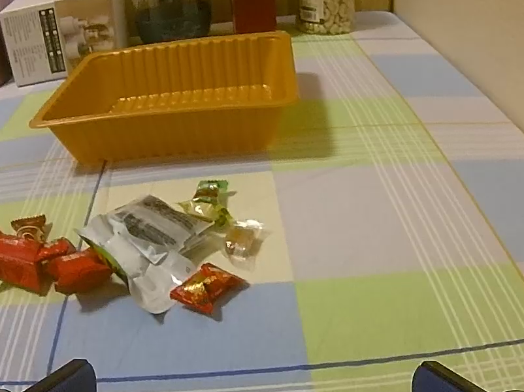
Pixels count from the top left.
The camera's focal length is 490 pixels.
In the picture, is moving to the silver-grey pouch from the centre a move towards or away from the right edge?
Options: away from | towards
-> away from
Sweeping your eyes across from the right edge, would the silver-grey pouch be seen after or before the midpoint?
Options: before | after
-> after
